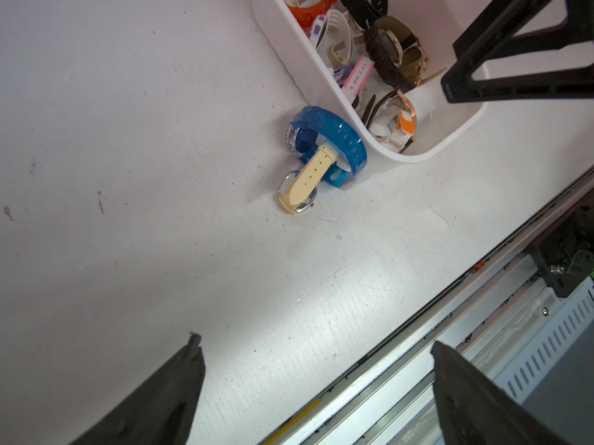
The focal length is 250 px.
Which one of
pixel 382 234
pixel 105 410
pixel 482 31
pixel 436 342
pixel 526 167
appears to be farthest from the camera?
pixel 526 167

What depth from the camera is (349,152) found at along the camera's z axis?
19.3cm

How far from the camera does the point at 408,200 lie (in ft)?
0.869

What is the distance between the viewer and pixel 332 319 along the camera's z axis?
23.0 cm

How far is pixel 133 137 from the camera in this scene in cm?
21.9

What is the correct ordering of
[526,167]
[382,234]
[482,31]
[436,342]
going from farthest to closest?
1. [526,167]
2. [382,234]
3. [482,31]
4. [436,342]

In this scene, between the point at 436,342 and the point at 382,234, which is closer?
the point at 436,342

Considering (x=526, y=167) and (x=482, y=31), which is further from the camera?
(x=526, y=167)

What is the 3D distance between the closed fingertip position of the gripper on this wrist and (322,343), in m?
0.141

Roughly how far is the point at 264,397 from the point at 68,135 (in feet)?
0.829

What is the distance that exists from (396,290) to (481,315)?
0.108 meters

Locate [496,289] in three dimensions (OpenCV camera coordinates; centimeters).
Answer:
(22.9, 7.1, 27.0)

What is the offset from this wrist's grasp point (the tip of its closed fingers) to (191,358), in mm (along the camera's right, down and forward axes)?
(-46, -2, 0)

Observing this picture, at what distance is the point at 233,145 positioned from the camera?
234mm

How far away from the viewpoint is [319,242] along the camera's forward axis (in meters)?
0.238

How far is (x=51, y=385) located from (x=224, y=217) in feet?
0.516

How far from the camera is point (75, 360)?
0.622 ft

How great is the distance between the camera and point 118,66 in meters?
0.225

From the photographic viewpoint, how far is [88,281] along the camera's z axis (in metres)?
0.198

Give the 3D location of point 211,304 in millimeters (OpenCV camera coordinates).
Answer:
(-69, 63, 212)

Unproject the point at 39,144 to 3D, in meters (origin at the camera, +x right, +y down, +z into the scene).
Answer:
(-0.197, -0.056, 0.205)

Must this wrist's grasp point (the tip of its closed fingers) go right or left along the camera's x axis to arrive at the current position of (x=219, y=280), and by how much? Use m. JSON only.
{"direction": "left", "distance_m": 0.071}

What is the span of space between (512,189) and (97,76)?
1.501ft

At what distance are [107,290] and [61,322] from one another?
1.27 inches

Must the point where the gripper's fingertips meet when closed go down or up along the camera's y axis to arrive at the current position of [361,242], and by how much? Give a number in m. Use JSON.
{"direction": "up", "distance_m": 0.030}

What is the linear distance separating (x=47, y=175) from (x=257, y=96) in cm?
17.8
